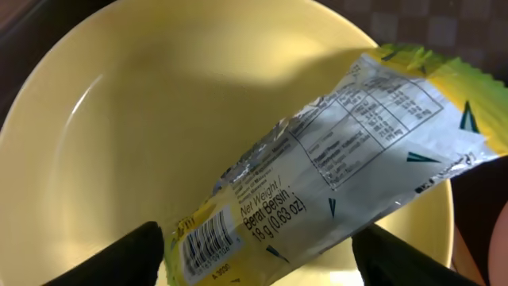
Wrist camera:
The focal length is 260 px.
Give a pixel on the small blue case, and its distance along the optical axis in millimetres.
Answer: I don't see the small blue case anywhere in the frame.
